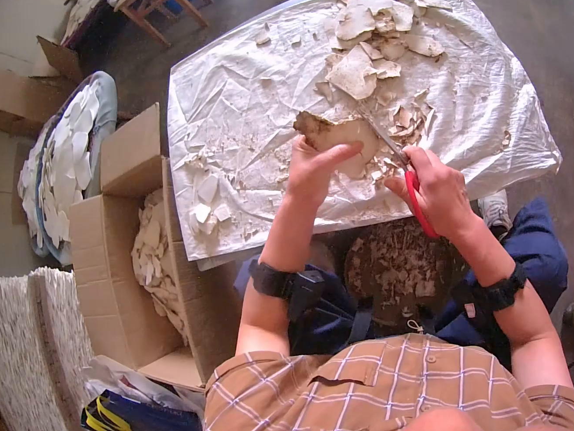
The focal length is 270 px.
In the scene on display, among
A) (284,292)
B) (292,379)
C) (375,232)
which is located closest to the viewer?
(292,379)

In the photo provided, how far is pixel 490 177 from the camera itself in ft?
1.253

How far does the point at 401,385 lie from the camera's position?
0.217m

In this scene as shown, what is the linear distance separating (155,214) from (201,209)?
355mm

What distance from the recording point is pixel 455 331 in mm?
369

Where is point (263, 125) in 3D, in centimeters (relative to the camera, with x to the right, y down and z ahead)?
(-5.3, -19.2, 55.4)

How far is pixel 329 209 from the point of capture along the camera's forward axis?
1.597 ft

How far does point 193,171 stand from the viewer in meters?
0.618

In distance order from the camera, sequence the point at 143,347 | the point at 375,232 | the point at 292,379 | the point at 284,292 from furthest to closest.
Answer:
the point at 143,347 > the point at 375,232 > the point at 284,292 > the point at 292,379

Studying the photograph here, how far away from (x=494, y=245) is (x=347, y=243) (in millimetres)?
504

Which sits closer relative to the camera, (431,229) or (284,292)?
(431,229)

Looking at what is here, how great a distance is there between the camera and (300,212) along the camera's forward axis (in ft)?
1.092

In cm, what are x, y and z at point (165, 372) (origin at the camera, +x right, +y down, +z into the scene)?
(-43.5, 51.6, 73.2)

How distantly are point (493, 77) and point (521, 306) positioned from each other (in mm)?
454

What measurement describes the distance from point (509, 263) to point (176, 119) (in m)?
0.781

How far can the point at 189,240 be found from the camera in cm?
60.8

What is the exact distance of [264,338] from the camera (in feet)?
1.112

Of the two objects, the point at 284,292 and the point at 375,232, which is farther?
the point at 375,232

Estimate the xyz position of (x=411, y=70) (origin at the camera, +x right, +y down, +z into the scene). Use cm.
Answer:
(23.8, -29.6, 44.3)

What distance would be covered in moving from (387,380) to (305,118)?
0.991 feet

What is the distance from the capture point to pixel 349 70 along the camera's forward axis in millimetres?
473

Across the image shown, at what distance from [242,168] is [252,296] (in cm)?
29.9
